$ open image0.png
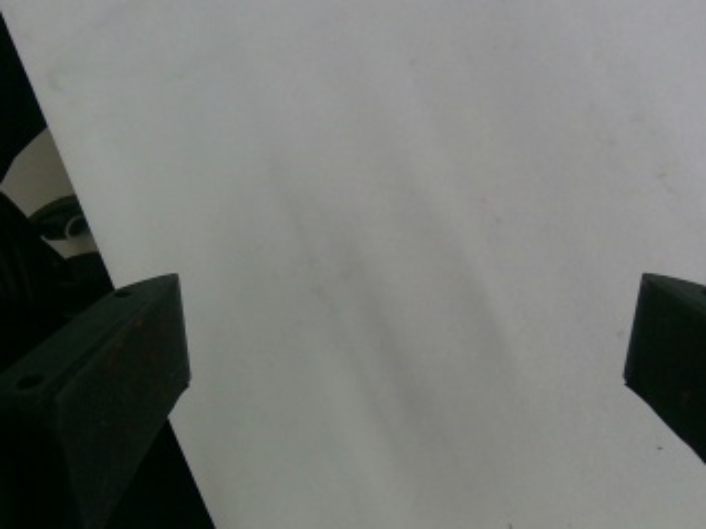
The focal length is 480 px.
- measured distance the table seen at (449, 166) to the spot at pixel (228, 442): 13.1 cm.
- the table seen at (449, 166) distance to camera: 17.3 cm.
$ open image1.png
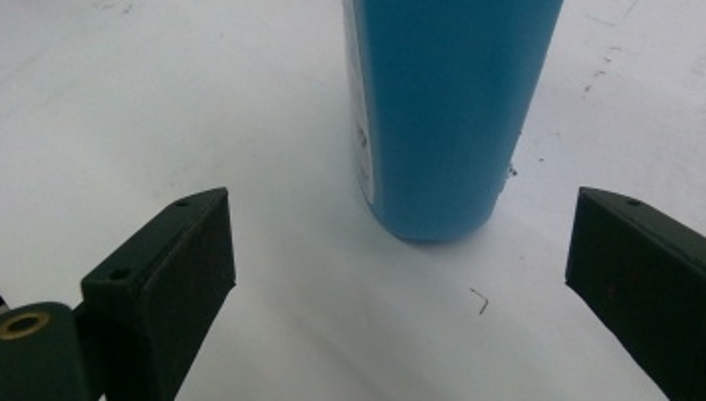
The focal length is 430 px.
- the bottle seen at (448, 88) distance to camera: 8.5 cm.
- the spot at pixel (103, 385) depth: 6.6 cm.
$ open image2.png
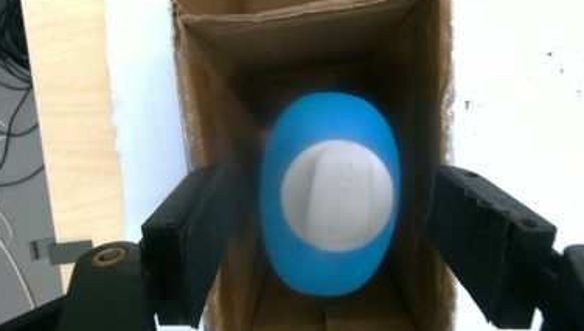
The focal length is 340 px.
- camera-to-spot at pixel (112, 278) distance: 6.1 cm.
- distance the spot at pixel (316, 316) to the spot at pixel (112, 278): 14.1 cm.
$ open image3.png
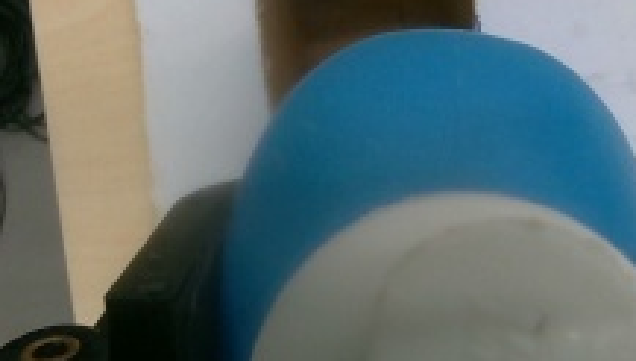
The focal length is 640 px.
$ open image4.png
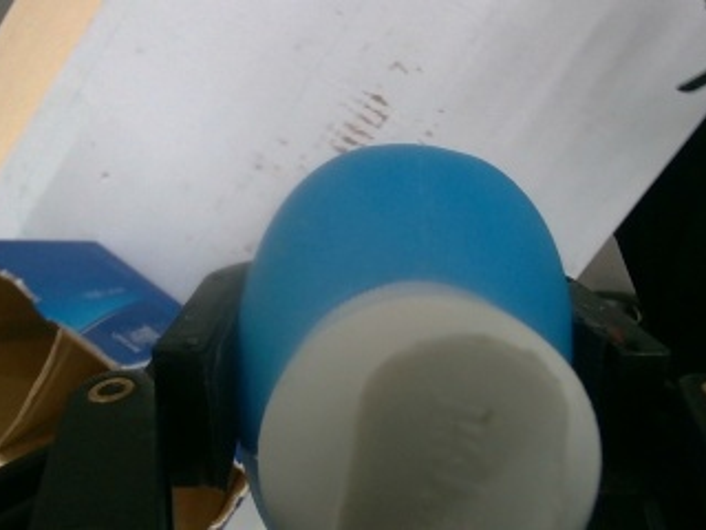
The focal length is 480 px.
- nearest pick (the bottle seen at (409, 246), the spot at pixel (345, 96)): The bottle seen at (409, 246).
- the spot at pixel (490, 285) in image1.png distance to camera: 14.0 cm.
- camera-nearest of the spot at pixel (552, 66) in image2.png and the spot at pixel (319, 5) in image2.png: The spot at pixel (319, 5) in image2.png.
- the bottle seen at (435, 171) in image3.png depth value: 6.8 cm.
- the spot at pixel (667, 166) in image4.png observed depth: 54.7 cm.
